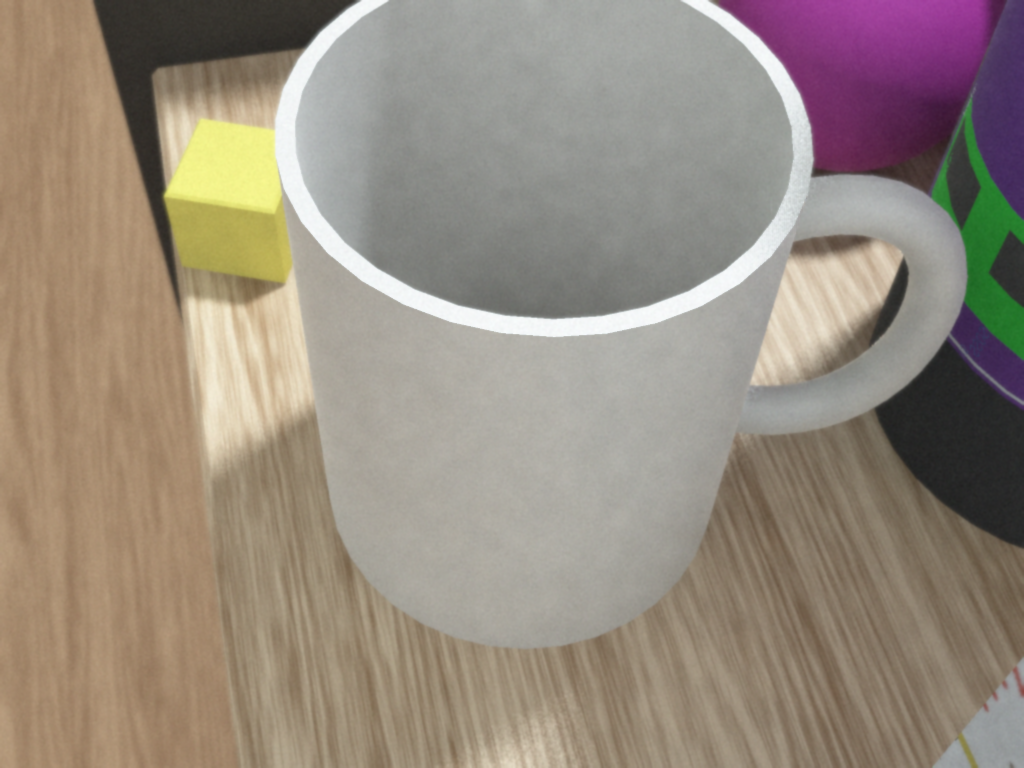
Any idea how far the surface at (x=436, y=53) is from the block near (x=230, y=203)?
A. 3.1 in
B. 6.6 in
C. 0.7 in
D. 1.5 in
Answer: A. 3.1 in
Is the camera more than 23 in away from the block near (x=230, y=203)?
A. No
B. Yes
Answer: A. No
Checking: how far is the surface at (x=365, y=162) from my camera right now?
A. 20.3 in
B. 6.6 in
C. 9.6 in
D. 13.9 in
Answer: C. 9.6 in
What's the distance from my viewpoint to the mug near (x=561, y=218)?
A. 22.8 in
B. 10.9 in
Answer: B. 10.9 in
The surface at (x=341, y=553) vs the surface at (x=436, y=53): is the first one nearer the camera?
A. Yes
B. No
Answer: B. No
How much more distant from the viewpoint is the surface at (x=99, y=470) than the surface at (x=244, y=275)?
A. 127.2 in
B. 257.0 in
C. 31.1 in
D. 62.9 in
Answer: C. 31.1 in
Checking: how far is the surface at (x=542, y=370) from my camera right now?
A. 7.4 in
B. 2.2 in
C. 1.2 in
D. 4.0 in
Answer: A. 7.4 in
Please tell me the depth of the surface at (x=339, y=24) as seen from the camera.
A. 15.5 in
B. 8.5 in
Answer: B. 8.5 in
